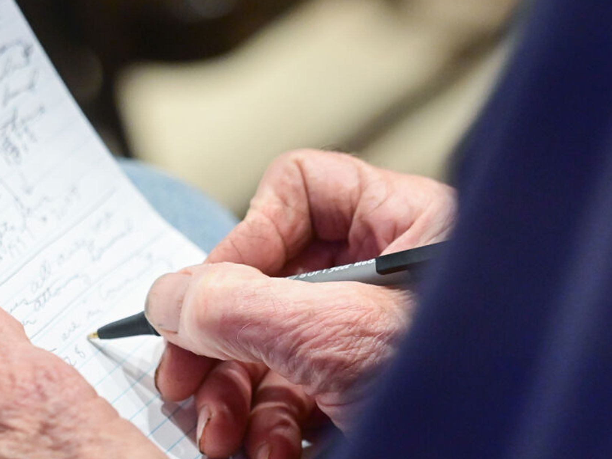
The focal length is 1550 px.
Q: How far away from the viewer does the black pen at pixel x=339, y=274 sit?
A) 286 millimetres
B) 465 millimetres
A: B) 465 millimetres
